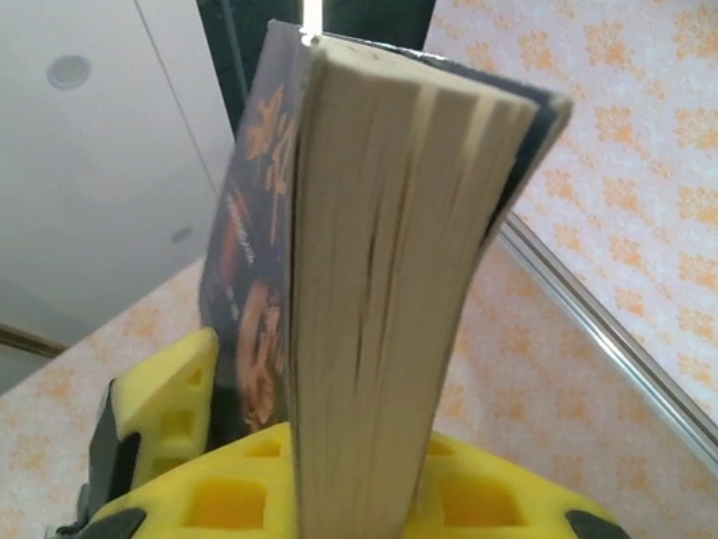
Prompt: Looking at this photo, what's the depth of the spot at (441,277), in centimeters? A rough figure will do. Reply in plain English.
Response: The estimated depth of the spot at (441,277) from the camera is 5cm.

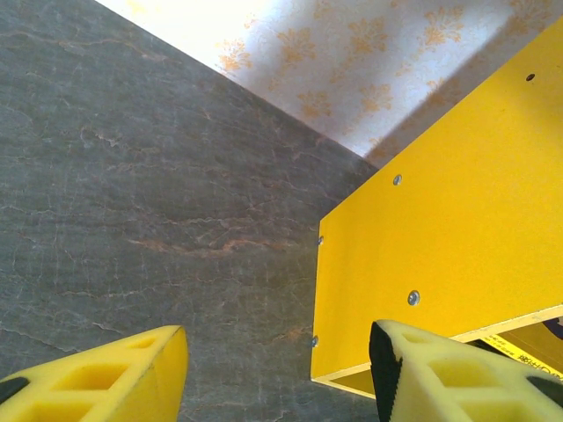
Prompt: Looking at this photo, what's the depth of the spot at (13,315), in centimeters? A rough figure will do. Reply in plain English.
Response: The estimated depth of the spot at (13,315) from the camera is 25cm.

